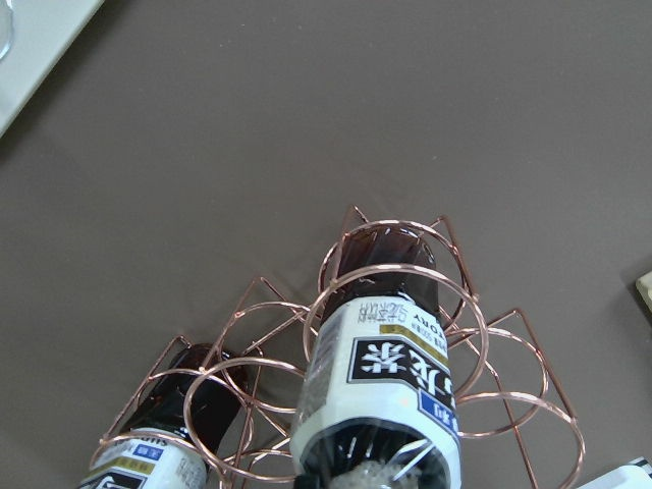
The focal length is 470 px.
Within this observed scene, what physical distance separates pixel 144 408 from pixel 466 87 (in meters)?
0.292

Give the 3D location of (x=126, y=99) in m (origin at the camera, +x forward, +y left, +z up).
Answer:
(0.308, 0.131, 0.094)

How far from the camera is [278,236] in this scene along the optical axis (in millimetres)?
343

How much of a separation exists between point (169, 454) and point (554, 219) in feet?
0.962

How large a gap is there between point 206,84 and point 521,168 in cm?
21.7

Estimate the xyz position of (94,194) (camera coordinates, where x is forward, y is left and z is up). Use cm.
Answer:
(33.3, 16.5, 3.5)

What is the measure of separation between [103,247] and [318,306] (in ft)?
0.639

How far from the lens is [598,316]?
36.4 cm

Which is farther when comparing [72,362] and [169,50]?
[72,362]

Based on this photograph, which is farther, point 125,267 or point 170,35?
point 125,267

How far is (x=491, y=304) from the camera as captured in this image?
361 millimetres

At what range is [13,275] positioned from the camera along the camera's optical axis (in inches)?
14.07

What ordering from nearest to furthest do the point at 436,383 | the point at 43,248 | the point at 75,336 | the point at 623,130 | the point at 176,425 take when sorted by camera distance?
1. the point at 436,383
2. the point at 176,425
3. the point at 623,130
4. the point at 43,248
5. the point at 75,336

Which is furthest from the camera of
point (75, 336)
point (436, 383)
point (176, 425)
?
point (75, 336)

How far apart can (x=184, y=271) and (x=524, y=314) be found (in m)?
0.261

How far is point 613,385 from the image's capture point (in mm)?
388

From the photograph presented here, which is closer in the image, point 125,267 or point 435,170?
point 435,170

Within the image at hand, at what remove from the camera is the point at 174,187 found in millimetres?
330

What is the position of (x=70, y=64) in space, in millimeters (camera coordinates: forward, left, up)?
(300, 164, 114)

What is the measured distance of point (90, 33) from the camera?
0.962 feet

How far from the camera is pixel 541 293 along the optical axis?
14.05 inches

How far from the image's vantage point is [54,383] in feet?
1.297

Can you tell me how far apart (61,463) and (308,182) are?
1.146ft
